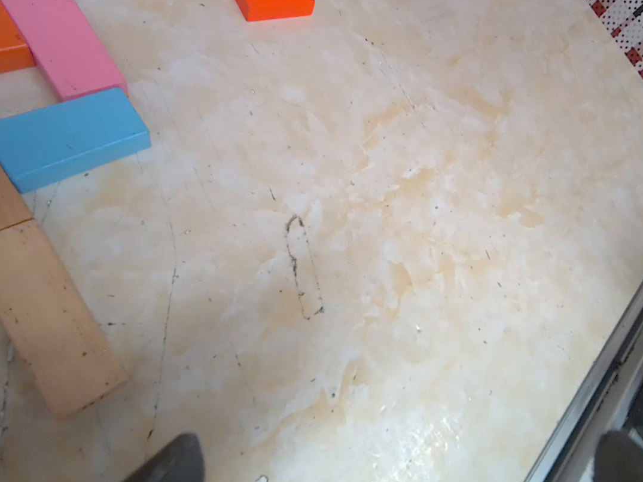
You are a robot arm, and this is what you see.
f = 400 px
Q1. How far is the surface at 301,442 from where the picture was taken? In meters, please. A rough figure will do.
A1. 0.21 meters.

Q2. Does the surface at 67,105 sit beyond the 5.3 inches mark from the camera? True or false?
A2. True.

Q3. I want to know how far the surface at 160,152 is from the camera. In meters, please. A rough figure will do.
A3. 0.24 meters.

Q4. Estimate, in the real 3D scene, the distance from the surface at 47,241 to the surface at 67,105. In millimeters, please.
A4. 64 millimeters.

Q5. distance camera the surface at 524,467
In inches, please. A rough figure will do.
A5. 9 inches.

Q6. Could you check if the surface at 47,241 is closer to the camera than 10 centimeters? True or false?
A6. False.

